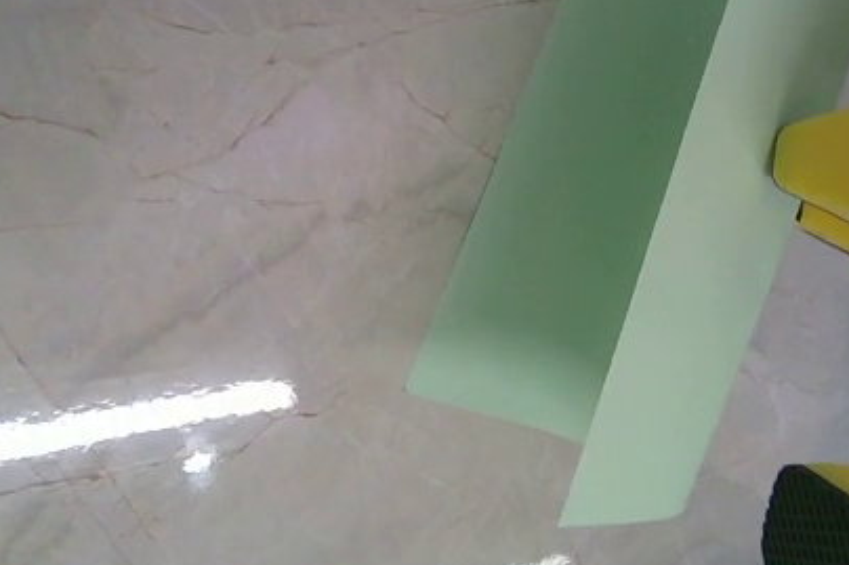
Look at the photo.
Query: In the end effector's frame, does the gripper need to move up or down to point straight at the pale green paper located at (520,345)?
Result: down
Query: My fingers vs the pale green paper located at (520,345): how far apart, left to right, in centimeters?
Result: right: 4.5 centimeters
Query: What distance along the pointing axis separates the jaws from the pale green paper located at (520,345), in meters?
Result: approximately 0.119 meters
